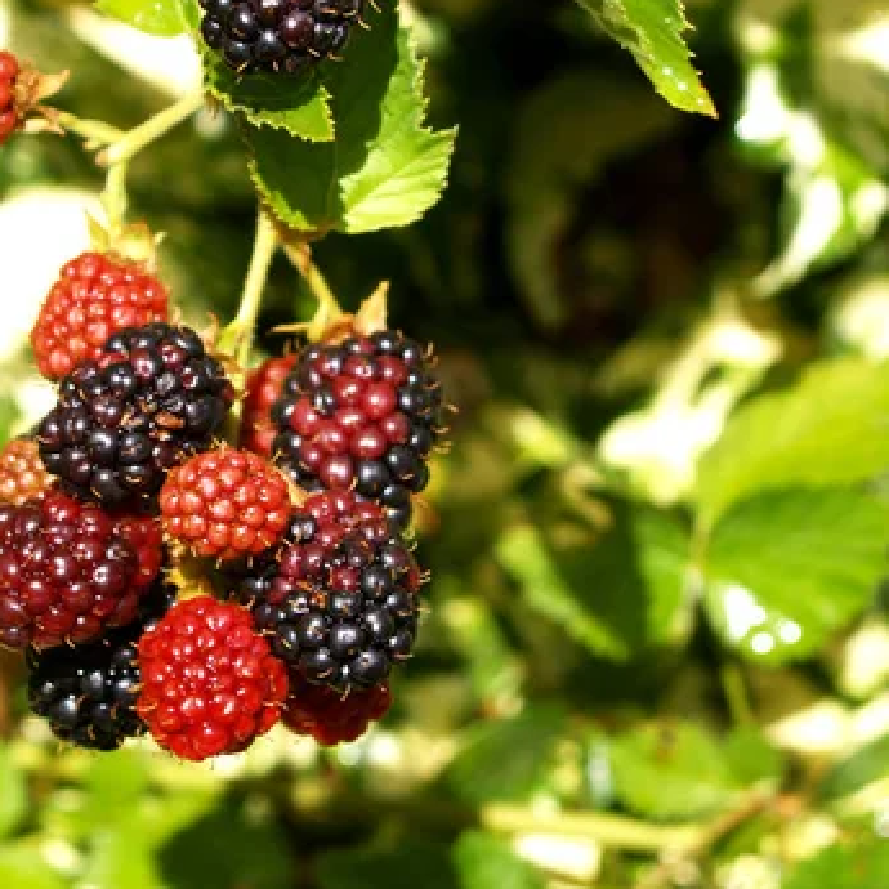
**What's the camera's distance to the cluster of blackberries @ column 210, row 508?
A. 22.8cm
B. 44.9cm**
A

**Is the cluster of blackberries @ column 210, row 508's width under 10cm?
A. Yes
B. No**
A

